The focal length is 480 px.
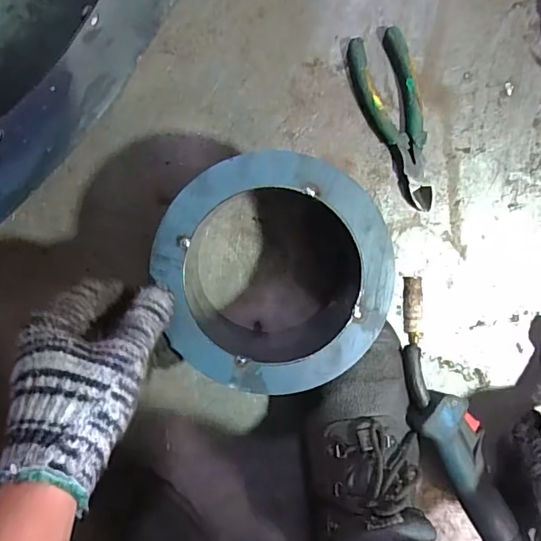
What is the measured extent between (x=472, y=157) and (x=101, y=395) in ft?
1.293

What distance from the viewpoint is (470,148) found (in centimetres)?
46.6

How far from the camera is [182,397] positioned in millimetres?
479

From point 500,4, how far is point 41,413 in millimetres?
512

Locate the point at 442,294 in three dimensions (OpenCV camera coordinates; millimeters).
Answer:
(173, 25, 483)

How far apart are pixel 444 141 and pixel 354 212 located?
16.3cm

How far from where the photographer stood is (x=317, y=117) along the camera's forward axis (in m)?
0.456

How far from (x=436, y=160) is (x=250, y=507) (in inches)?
15.74

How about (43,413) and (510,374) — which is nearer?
(43,413)

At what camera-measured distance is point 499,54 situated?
0.457 metres

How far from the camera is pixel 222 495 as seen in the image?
500 mm

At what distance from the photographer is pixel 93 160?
452mm

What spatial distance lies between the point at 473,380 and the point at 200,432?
28.4 cm

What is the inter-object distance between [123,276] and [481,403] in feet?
1.263

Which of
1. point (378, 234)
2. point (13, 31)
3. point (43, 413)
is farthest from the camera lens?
point (13, 31)

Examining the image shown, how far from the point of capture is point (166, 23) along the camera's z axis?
0.438m

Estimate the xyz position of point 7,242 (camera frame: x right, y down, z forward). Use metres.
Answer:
(-0.247, -0.026, 0.452)

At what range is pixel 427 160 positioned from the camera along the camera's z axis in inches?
18.26

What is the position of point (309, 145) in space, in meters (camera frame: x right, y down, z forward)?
(0.038, -0.120, 0.459)

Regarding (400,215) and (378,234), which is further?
(400,215)

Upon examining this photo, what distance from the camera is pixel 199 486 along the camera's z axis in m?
0.497

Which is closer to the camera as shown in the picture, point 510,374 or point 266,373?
point 266,373

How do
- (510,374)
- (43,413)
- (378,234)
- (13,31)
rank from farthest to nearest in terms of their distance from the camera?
(510,374) → (13,31) → (378,234) → (43,413)
